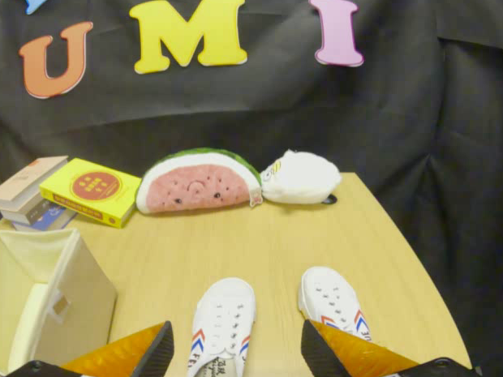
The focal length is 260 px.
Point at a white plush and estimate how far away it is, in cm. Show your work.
Pixel: (301, 177)
Edges: (260, 177), (341, 177)
Size in the image = 341 − 260 = 81 px
Real size ≈ 20.0 cm
Distance from the camera = focal length × real size / size in the image = 260 × 20.0 / 81 = 64.2 cm
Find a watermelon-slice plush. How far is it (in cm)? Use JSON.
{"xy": [201, 182], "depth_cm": 58.8}
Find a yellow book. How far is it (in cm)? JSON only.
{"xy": [92, 190], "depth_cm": 59.1}
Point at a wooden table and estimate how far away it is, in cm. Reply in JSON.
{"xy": [268, 254], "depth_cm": 49.3}
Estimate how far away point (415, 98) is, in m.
0.758
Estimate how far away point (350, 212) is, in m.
0.611
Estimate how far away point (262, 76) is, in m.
0.731
